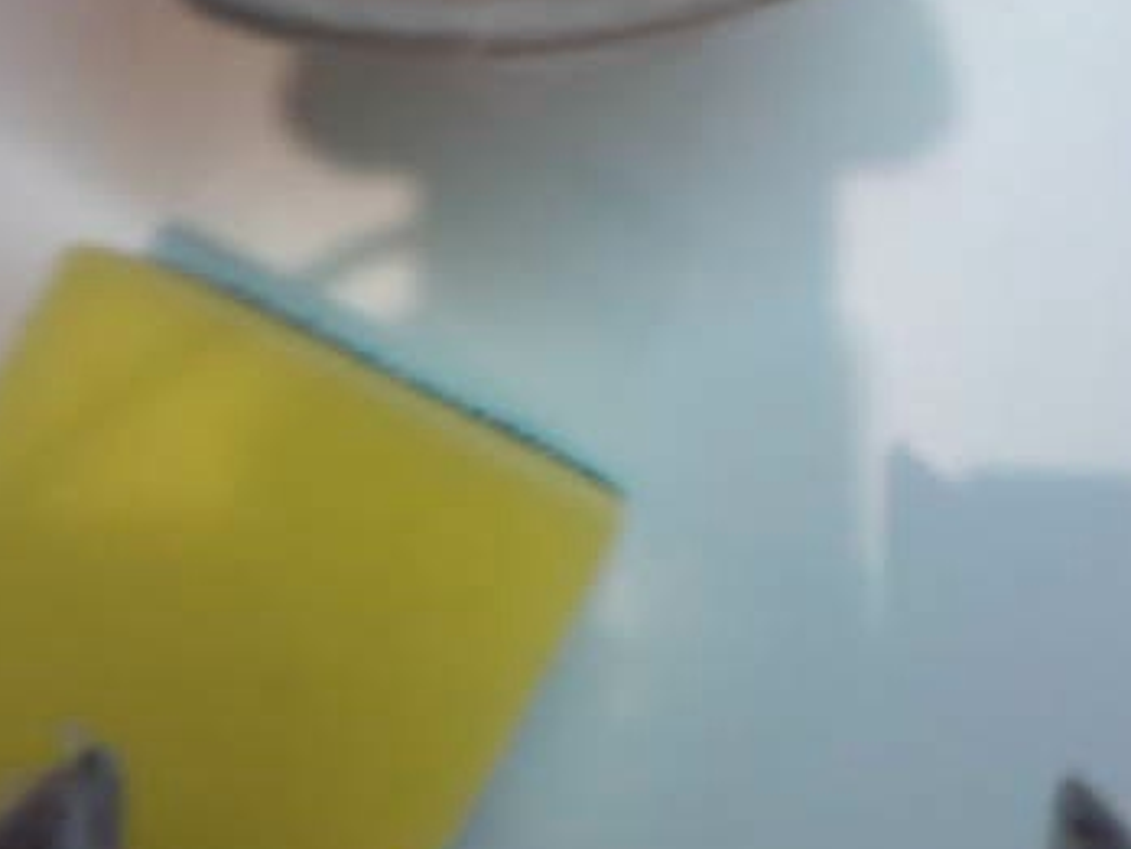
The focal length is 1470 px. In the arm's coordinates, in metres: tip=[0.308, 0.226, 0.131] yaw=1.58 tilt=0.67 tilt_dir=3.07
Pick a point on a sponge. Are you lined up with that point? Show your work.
Sponge: at (222, 554)
Where the gripper would land, going straight down: (614, 586)
Offset right in the picture ≈ -0.043 m
Offset up in the picture ≈ 0.007 m
Picture right, in the arm's axes = (cos(yaw), sin(yaw)) = (cos(1.58), sin(1.58)) = (-0.009, 1.000)
Picture up, in the arm's axes = (-sin(yaw), cos(yaw)) = (-1.000, -0.009)
Move = offset right × picture right + offset up × picture up = -0.043 × (-0.009, 1.000) + 0.007 × (-1.000, -0.009) = (-0.007, -0.043) m
Goal = tip + move = (0.308, 0.226) + (-0.007, -0.043) = (0.301, 0.183) m
Distance to move = √((-0.007)² + (-0.043)²) = 0.044 m
Lined up (within 0.02 m)? 0.044 ≥ 0.02, so no
